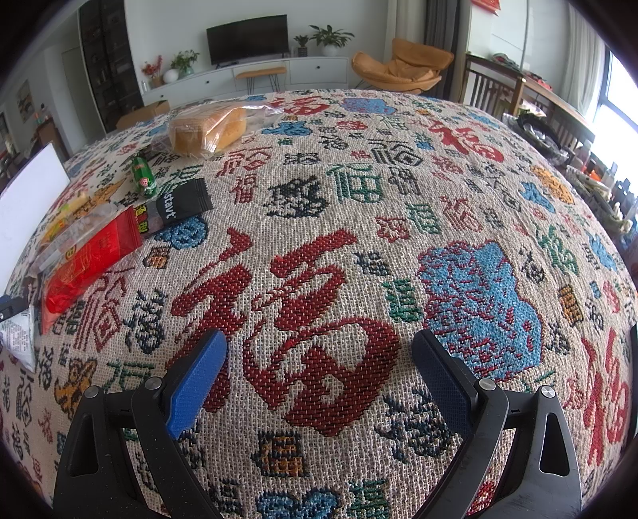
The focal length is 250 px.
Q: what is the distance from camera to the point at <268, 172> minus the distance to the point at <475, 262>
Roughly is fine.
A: Looks like 0.06 metres.
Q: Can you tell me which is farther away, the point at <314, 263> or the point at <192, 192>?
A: The more distant is the point at <192, 192>.
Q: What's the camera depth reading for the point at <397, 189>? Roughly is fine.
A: About 0.19 metres from the camera.
